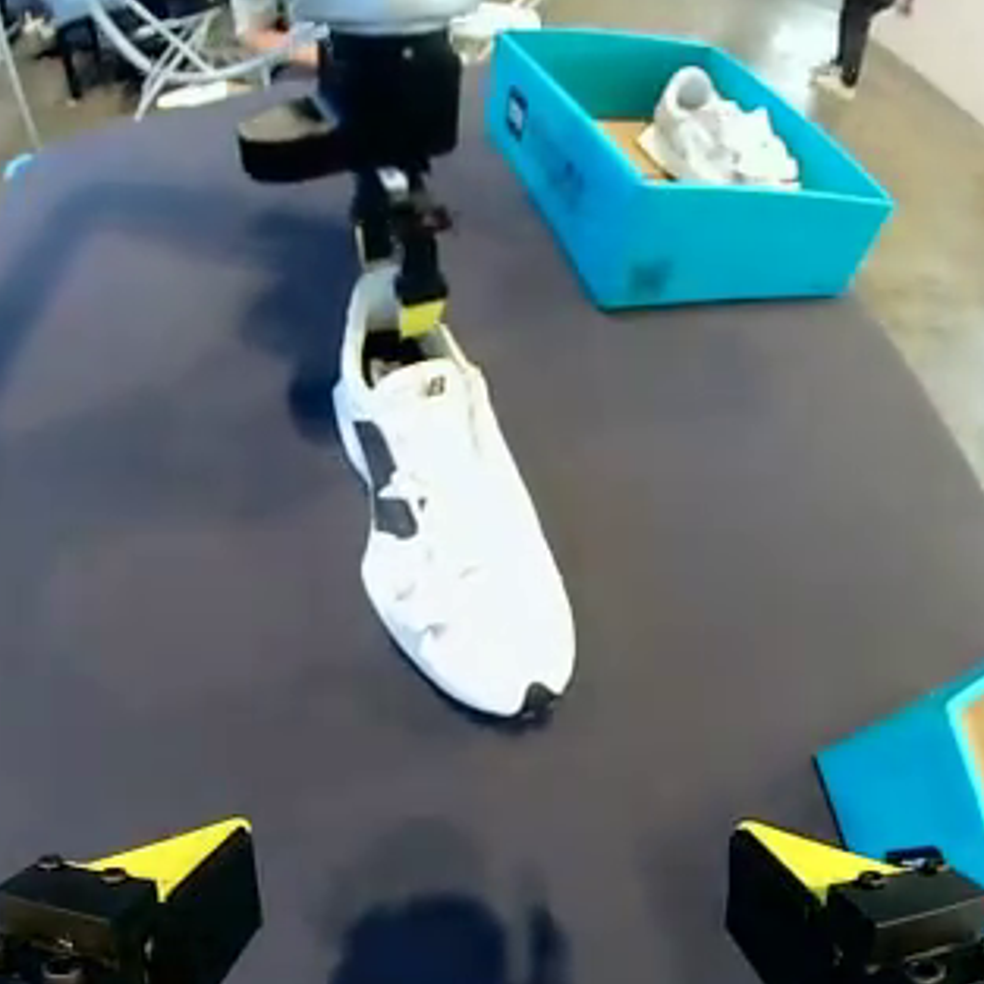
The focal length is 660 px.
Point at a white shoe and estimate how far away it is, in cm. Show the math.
Pixel: (463, 583)
Edges: (371, 524), (515, 469)
Apparent size = √((515 - 371)² + (524 - 469)²) = 154 px
Physical size ≈ 9.1 cm
Distance = focal length · physical size / apparent size = 660 · 9.1 / 154 = 39.0 cm
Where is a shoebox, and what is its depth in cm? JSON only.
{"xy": [652, 243], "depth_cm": 47.7}
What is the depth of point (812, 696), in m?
0.430
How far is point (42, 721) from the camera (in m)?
0.368
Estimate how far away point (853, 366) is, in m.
0.564
